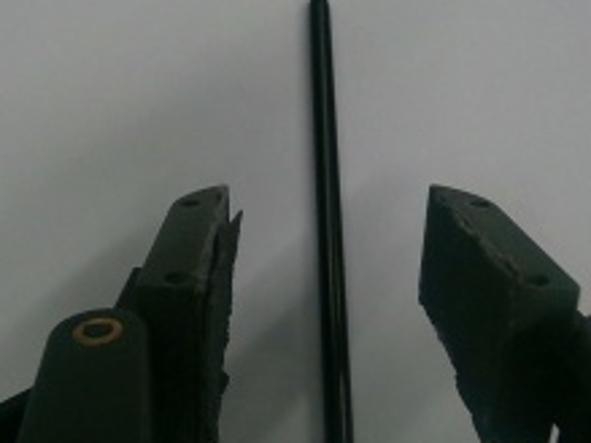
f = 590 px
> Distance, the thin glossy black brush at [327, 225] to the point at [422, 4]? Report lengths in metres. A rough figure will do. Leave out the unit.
0.07
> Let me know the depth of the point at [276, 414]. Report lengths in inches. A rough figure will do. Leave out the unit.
5
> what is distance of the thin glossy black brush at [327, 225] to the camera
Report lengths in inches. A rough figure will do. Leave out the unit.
5
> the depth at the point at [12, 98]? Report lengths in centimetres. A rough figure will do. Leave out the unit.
15
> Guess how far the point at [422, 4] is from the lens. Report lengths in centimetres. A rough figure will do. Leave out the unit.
16
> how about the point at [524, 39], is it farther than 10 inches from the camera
no
